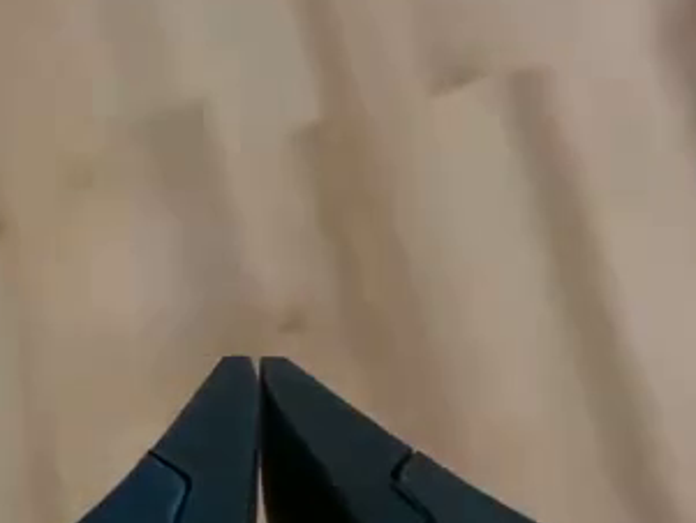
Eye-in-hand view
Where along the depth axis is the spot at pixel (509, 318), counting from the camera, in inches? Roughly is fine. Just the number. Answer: 12
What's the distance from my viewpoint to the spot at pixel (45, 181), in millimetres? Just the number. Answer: 276
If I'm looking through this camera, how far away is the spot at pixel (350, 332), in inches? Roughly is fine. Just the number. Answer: 11
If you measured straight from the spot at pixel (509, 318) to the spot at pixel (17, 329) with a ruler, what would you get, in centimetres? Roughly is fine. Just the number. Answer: 19
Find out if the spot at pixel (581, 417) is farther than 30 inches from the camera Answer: No
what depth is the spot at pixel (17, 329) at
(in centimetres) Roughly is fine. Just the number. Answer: 27
